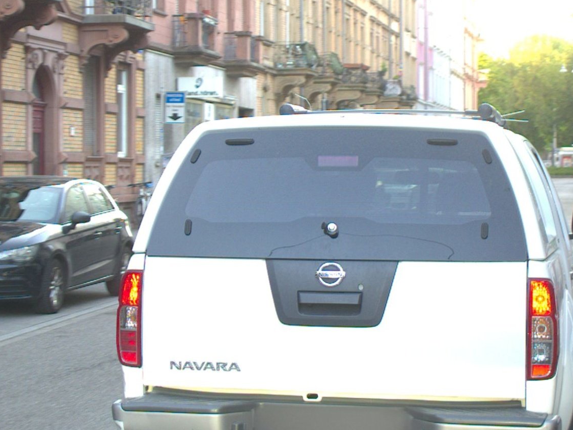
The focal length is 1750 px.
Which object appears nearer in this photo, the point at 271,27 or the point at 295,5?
the point at 271,27

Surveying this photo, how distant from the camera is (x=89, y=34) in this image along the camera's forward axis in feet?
114

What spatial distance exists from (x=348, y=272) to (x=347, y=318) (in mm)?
170

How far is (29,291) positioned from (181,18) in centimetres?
2479

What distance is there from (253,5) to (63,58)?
58.8ft

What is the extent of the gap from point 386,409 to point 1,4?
23.1 meters

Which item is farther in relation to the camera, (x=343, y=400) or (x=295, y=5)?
(x=295, y=5)

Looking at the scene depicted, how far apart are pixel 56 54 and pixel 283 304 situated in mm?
26695

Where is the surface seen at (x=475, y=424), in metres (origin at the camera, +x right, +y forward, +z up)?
(0.70, 6.50, -0.77)

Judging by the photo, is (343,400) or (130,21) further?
(130,21)

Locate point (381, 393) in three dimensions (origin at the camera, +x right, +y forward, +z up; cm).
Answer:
(35, 651, -66)

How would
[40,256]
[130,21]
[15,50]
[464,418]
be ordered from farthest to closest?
[130,21] > [15,50] > [40,256] > [464,418]

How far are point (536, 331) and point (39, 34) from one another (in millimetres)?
26042

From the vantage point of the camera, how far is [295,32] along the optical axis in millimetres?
57732

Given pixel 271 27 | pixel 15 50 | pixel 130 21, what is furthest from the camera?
pixel 271 27

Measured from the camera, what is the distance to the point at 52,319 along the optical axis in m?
17.4

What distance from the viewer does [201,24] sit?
4246 centimetres

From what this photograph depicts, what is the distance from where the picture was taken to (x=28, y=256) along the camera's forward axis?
1790cm

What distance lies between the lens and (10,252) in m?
17.8

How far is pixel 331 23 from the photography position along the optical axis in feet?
214

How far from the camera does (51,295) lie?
59.6 feet

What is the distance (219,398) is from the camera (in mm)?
6621

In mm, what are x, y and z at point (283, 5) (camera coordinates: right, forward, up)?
(-96, 55558, 6625)
